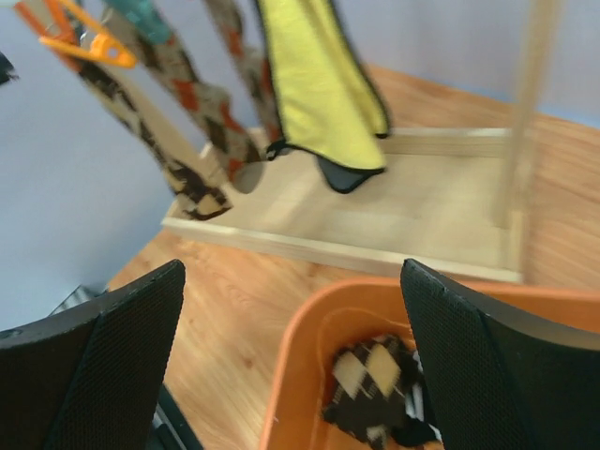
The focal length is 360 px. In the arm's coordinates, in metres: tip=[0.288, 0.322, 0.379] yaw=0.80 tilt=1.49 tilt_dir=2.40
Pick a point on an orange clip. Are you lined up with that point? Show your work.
Orange clip: at (107, 51)
Where the gripper would land, going straight down: (391, 397)
Error right in the picture ~ -0.133 m
Error up in the picture ~ 0.189 m
Picture right, in the arm's axes = (cos(yaw), sin(yaw)) = (cos(0.80), sin(0.80)) = (0.697, 0.717)
Picture up, in the arm's axes = (-sin(yaw), cos(yaw)) = (-0.717, 0.697)
Move = error right * picture right + error up * picture up = -0.133 * (0.697, 0.717) + 0.189 * (-0.717, 0.697) = (-0.228, 0.036) m
New position = tip + move = (0.288, 0.322) + (-0.228, 0.036) = (0.060, 0.358) m
Distance to move = sqrt((-0.228)**2 + 0.036**2) = 0.231 m
Lined up (within 0.02 m)? 0.231 >= 0.02, so no
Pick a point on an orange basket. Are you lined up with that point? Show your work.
Orange basket: at (351, 311)
Where the gripper would land, going straight down: (391, 397)
Error right in the picture ~ -0.024 m
Error up in the picture ~ 0.078 m
Picture right, in the arm's axes = (cos(yaw), sin(yaw)) = (cos(0.80), sin(0.80)) = (0.697, 0.717)
Picture up, in the arm's axes = (-sin(yaw), cos(yaw)) = (-0.717, 0.697)
Move = error right * picture right + error up * picture up = -0.024 * (0.697, 0.717) + 0.078 * (-0.717, 0.697) = (-0.073, 0.037) m
New position = tip + move = (0.288, 0.322) + (-0.073, 0.037) = (0.215, 0.359) m
Distance to move = sqrt((-0.073)**2 + 0.037**2) = 0.082 m
Lined up (within 0.02 m)? 0.082 >= 0.02, so no
